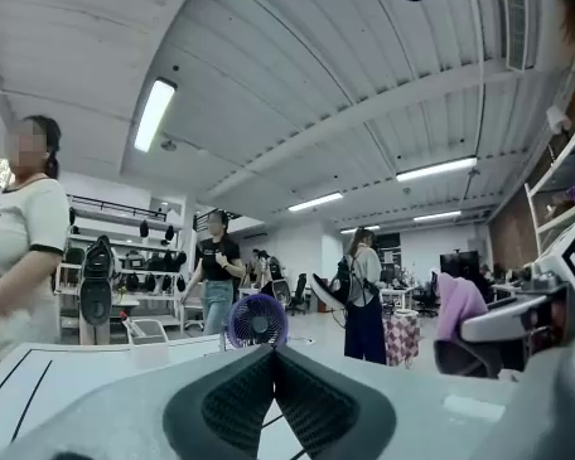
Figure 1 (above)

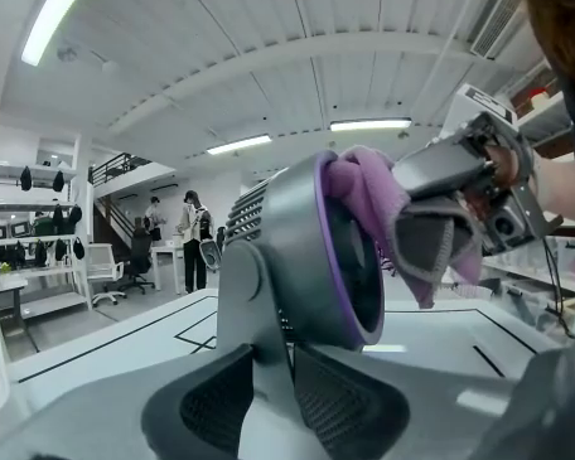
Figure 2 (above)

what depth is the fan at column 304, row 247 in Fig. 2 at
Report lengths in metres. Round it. 0.1 metres
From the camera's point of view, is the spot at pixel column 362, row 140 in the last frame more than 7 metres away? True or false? false
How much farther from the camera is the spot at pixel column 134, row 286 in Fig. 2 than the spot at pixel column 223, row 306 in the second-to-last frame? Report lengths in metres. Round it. 1.2 metres
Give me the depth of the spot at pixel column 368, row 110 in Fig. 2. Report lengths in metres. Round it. 2.8 metres
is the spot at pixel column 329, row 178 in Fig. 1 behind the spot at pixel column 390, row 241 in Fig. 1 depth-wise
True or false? false
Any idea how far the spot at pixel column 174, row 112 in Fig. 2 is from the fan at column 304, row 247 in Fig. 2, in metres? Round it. 3.5 metres
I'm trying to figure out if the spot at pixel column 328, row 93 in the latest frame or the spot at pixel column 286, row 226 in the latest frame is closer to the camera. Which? the spot at pixel column 286, row 226 in the latest frame
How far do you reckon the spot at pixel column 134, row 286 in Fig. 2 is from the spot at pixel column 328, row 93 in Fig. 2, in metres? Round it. 4.5 metres
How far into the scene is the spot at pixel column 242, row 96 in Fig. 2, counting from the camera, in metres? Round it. 2.5 metres
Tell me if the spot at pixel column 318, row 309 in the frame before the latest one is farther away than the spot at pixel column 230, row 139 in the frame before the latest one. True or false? true
